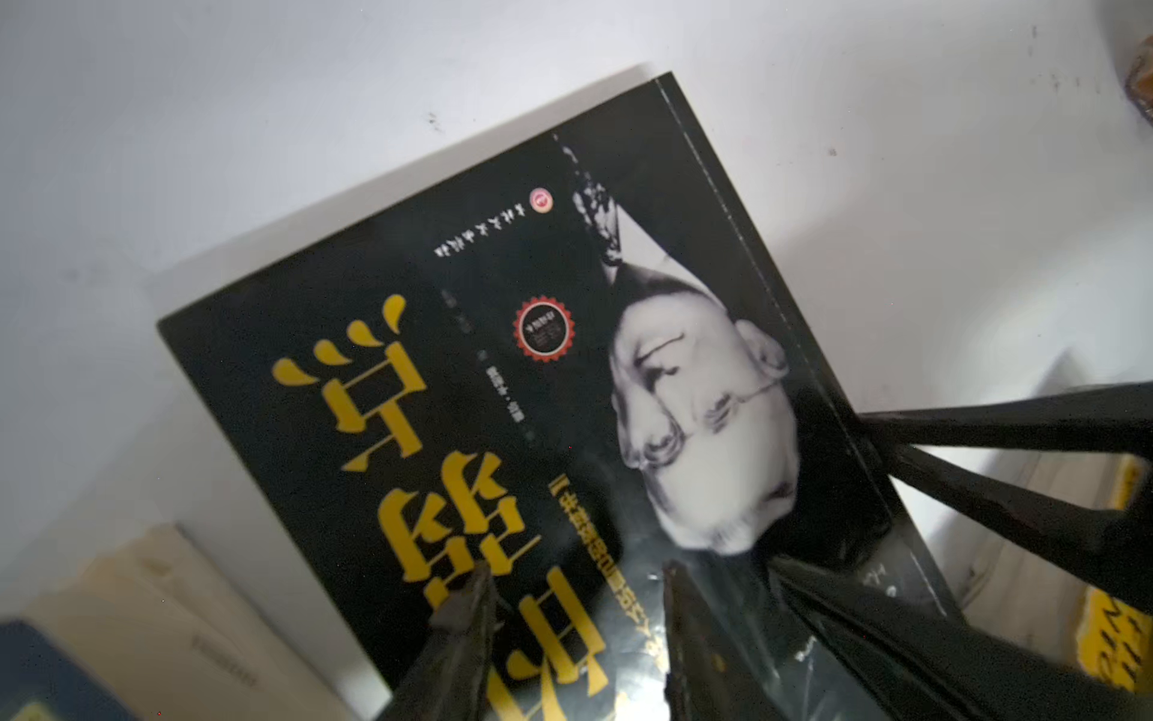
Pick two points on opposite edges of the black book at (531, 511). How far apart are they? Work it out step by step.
Actual size ≈ 15.0 cm
Edges: (342, 612), (822, 357)
Size in the image = √((822 - 342)² + (612 - 357)²) = 544 px
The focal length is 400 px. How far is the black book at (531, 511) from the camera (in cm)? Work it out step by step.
Distance from the camera = focal length × actual size / size in the image = 400 × 15.0 / 544 = 11.0 cm
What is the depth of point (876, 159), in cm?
16.2
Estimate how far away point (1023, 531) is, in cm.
10.8
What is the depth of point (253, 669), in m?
0.088
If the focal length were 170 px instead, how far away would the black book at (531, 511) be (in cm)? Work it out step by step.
Distance from the camera = focal length × actual size / size in the image = 170 × 15.0 / 544 = 4.7 cm
